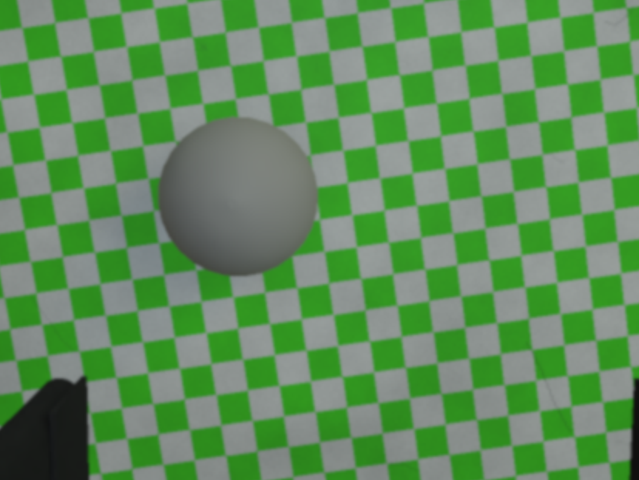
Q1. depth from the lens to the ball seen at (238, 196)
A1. 24.0 cm

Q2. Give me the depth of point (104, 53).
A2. 28.3 cm

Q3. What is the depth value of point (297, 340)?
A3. 29.8 cm

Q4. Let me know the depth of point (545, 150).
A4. 29.2 cm

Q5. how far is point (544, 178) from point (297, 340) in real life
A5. 10.4 cm

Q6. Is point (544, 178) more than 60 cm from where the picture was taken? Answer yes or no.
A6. No

